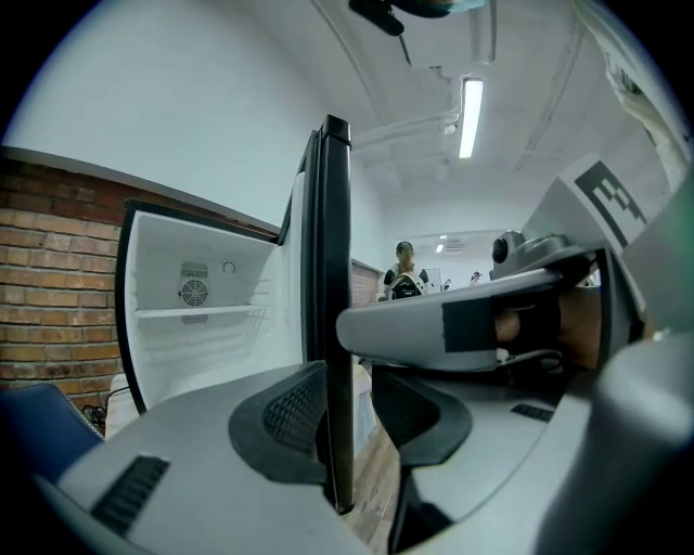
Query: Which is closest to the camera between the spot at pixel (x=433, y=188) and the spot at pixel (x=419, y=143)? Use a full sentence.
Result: Between the spot at pixel (x=433, y=188) and the spot at pixel (x=419, y=143), the lens is nearest to the spot at pixel (x=419, y=143).
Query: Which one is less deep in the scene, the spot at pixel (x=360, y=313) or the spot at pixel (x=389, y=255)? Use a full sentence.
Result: Between the spot at pixel (x=360, y=313) and the spot at pixel (x=389, y=255), the one that comes first in depth is the spot at pixel (x=360, y=313).
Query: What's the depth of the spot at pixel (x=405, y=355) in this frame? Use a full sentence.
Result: The camera sees the spot at pixel (x=405, y=355) at a depth of 6 cm.
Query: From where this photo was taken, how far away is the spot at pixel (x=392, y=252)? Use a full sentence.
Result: The spot at pixel (x=392, y=252) lies at roughly 316 cm from the camera.
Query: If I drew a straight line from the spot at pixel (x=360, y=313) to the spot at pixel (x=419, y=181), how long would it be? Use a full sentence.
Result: Measured in 3D, the distance from the spot at pixel (x=360, y=313) to the spot at pixel (x=419, y=181) is 343 cm.
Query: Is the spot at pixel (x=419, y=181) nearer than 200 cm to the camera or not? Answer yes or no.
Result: No
